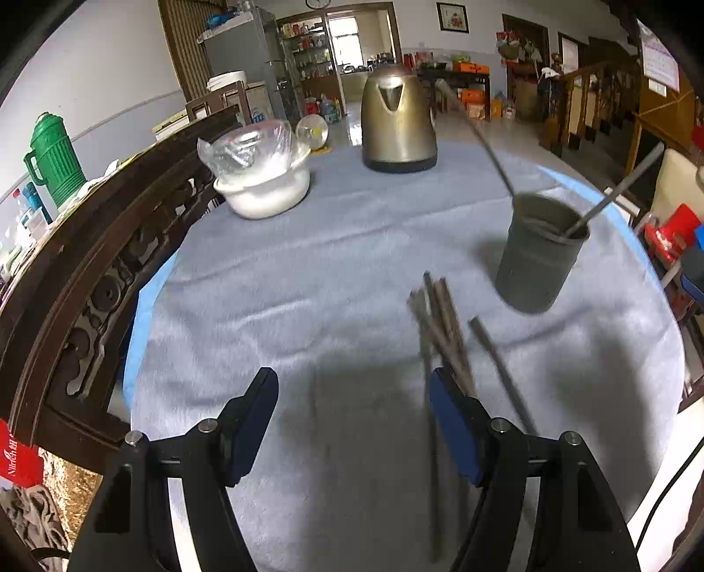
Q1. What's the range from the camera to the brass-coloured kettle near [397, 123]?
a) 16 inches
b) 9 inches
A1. a

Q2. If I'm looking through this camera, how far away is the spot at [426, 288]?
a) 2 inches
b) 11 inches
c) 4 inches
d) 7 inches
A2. b

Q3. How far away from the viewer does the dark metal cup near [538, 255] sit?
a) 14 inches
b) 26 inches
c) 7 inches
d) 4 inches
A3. c

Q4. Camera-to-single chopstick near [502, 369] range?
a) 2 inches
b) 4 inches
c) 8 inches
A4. c

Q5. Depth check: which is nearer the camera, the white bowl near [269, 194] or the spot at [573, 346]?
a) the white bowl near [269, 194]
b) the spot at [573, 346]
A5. b

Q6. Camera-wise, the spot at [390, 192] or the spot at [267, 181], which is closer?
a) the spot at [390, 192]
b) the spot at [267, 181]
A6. b

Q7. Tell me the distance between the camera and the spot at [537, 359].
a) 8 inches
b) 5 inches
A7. a

